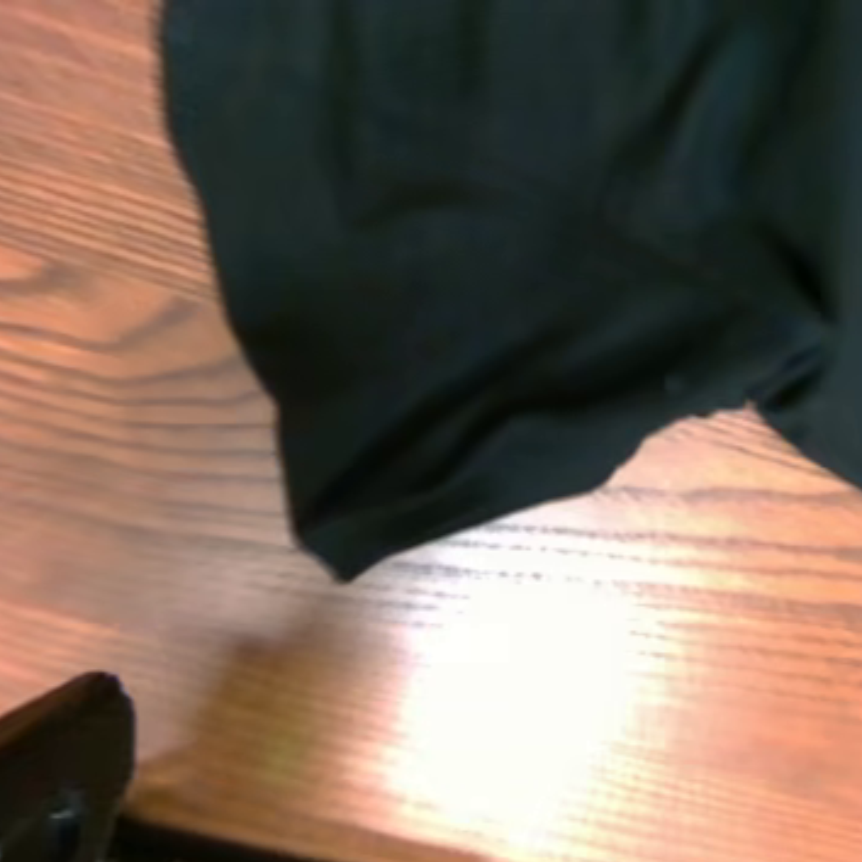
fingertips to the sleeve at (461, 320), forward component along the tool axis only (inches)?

5.9 in

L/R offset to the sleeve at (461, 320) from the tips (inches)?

Left 0.6 in

